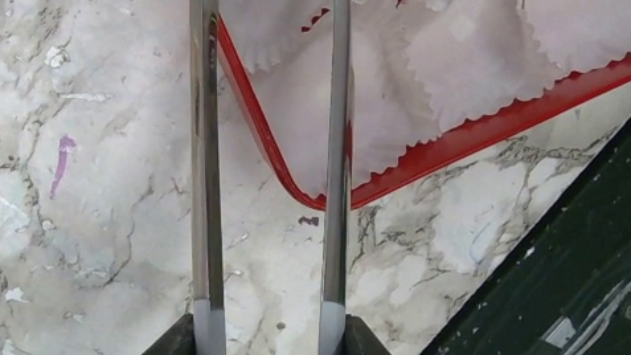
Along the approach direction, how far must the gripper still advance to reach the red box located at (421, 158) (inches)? About 3.4 inches.
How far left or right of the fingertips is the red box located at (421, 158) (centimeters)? Probably 5.4 centimeters right.
